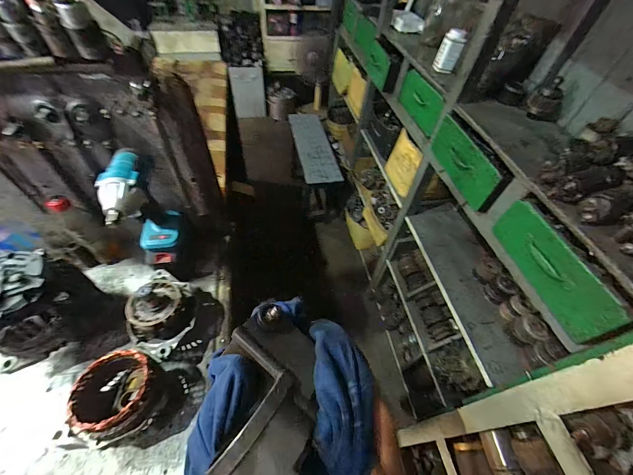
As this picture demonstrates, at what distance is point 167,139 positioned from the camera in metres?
0.501

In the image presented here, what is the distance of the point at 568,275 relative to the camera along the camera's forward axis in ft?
1.580

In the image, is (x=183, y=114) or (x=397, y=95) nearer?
(x=183, y=114)

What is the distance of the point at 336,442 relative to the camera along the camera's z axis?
0.211 meters

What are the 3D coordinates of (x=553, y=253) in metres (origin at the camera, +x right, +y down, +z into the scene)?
(0.420, 0.029, 0.501)

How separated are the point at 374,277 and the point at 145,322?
1.197 meters

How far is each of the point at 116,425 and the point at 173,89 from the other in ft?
1.639

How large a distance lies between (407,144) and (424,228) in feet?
1.070

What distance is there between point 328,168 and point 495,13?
3.456 feet

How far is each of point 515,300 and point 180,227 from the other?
896 millimetres

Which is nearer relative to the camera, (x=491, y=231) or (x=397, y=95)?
(x=491, y=231)

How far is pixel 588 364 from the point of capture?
279mm

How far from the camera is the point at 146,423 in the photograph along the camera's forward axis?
0.423 metres

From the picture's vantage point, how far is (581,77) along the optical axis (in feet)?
2.309

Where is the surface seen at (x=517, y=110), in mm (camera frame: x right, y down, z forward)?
(541, -341, 761)

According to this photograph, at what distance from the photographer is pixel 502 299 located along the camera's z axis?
0.835 m

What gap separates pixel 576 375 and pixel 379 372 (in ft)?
4.111

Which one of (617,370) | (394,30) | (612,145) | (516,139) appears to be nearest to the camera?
(617,370)

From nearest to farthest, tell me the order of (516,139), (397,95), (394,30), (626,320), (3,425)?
(626,320), (3,425), (516,139), (397,95), (394,30)

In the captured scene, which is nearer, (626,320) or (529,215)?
(626,320)

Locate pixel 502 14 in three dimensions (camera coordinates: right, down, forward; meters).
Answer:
(0.394, -0.472, 0.599)

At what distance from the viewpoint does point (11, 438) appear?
0.461m

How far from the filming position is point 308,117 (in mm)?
2057
